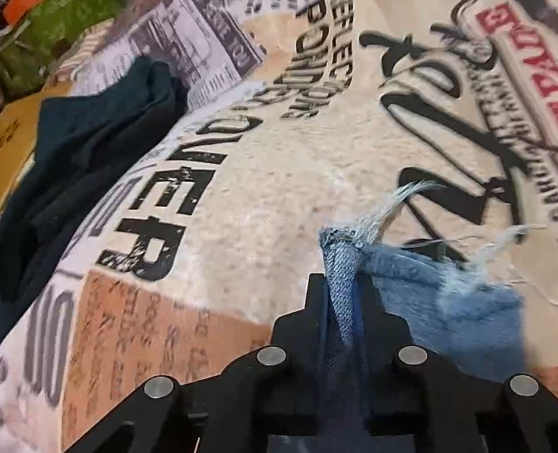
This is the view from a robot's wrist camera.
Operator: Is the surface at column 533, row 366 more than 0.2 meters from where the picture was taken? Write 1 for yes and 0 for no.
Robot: 0
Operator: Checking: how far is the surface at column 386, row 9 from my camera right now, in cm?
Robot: ~27.9 centimeters.
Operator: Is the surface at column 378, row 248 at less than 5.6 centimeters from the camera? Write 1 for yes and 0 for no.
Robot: 0
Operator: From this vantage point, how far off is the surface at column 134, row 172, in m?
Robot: ~0.198 meters.
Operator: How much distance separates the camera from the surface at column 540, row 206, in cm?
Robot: ~15.0 centimeters.
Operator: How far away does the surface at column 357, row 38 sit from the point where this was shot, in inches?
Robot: ~10.9 inches.
